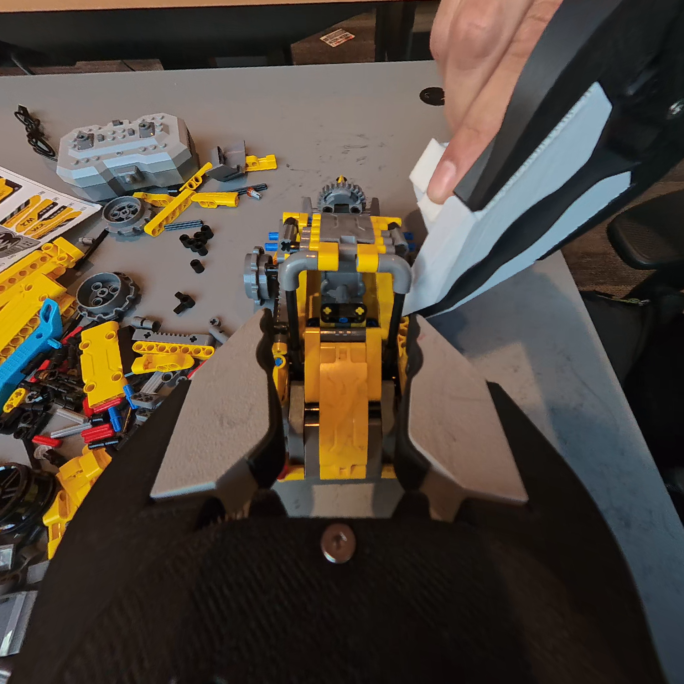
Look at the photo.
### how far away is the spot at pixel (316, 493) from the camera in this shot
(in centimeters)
About 16.3 centimeters

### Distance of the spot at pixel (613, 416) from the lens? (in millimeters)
About 177 millimeters

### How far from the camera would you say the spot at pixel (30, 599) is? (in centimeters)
About 13.5 centimeters

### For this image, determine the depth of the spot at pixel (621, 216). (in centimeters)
About 30.2 centimeters

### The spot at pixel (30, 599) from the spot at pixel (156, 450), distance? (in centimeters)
About 15.5 centimeters

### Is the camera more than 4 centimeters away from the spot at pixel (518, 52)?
Yes

